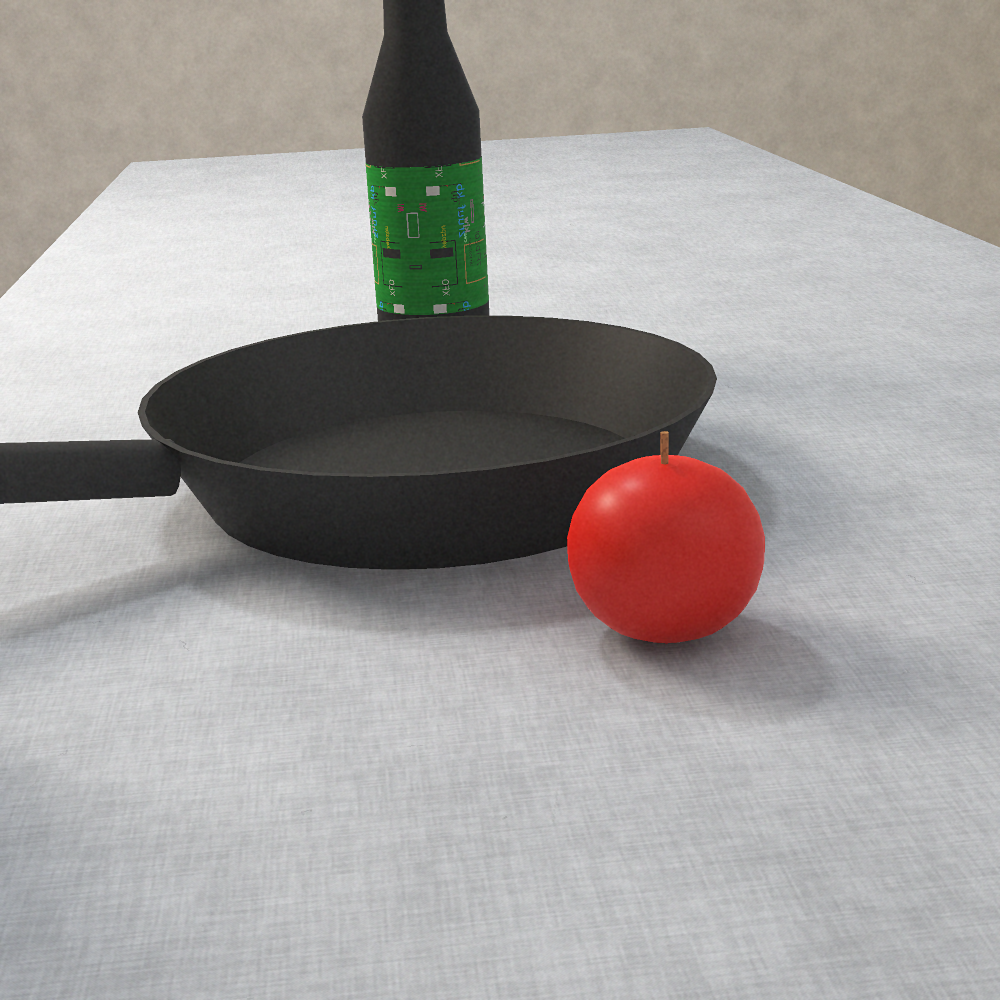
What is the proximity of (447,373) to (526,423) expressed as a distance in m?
0.054

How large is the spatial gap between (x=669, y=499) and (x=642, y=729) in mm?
72

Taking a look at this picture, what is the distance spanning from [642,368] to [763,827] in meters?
0.331

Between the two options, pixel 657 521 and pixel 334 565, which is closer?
pixel 657 521

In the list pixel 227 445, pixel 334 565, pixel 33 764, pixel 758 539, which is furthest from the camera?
pixel 227 445

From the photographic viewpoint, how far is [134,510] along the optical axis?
62.0 centimetres

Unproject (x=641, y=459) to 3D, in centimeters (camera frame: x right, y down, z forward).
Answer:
(4.6, -1.3, 47.5)

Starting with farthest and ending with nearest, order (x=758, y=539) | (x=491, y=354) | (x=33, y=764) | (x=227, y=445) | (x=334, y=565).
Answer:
(x=491, y=354) → (x=227, y=445) → (x=334, y=565) → (x=758, y=539) → (x=33, y=764)

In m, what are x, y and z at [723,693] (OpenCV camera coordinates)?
(0.067, 0.058, 0.444)

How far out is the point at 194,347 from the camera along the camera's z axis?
0.885 meters

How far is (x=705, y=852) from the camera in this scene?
366 millimetres

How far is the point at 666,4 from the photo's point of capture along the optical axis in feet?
9.969

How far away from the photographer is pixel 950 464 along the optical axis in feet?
2.056

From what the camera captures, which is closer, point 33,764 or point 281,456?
point 33,764

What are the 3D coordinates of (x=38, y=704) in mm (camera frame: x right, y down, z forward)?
(-143, 64, 458)

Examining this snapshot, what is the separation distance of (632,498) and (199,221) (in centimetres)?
96.5

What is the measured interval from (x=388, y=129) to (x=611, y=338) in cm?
15.7

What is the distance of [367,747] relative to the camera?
0.423m

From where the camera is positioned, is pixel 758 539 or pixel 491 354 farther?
pixel 491 354

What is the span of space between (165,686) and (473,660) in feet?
0.320

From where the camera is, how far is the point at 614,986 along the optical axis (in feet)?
1.052

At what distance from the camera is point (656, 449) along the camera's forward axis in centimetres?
55.4

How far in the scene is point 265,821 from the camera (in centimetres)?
38.9
